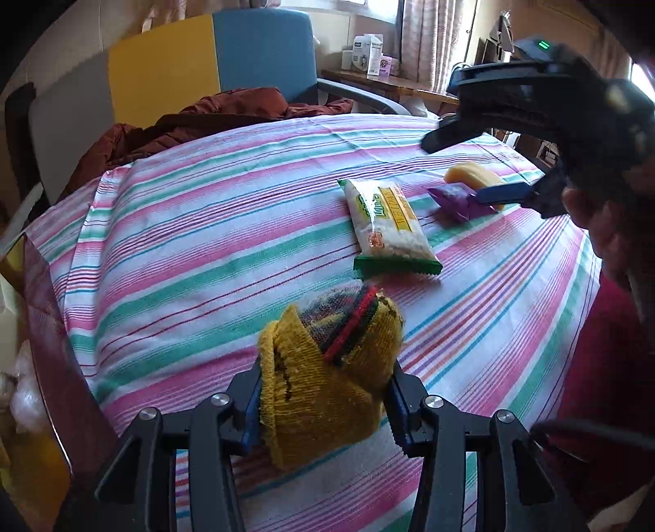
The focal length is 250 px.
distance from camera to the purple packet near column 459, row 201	201 mm.
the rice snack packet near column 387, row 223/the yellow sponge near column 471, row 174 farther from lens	The yellow sponge.
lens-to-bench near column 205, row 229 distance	181 mm.
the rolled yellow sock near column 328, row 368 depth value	81 mm.
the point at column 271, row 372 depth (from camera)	84 mm.
